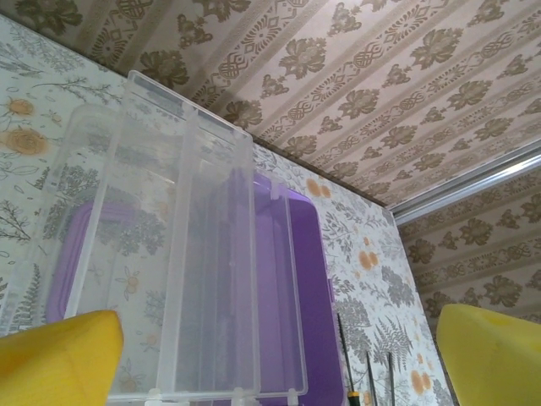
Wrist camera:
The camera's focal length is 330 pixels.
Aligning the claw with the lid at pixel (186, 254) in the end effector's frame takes 0.065 meters left and 0.064 meters down.
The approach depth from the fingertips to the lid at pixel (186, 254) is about 0.127 meters.
